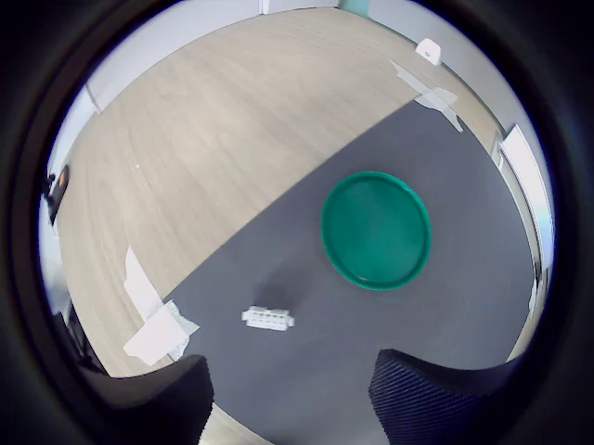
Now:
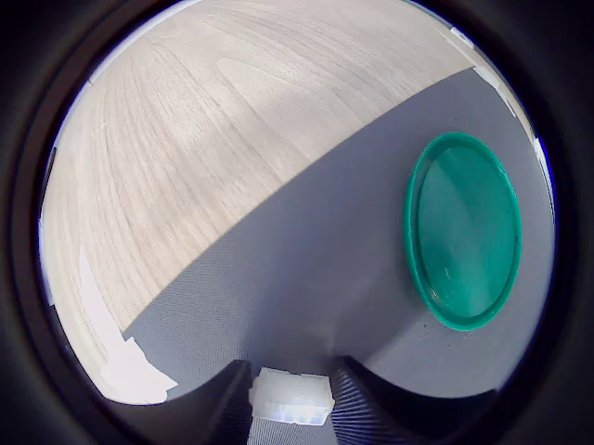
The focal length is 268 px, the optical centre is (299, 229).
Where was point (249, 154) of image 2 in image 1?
[243, 198]
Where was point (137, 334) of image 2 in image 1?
[175, 297]
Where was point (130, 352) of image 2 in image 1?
[166, 314]
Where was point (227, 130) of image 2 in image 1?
[231, 184]
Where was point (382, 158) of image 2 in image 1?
[311, 196]
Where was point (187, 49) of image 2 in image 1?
[196, 116]
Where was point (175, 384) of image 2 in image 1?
[199, 327]
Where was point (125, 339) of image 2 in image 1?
[165, 302]
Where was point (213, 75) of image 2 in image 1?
[219, 146]
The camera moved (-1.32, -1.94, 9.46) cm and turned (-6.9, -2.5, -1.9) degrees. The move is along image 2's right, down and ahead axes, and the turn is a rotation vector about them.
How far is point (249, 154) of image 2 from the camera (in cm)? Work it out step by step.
Match in image 1: (243, 198)
Lens distortion: small
Corrected for the turn = (243, 198) rotated by (6.9, 2.5, 1.9) degrees = (256, 163)
Shift in y = 163 − 154 = 9 px, too small to triangulate
Depth ≈ 8.9 cm
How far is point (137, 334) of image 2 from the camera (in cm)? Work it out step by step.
Match in image 1: (175, 297)
Lens distortion: too large to triangulate
Depth ≈ 8.0 cm
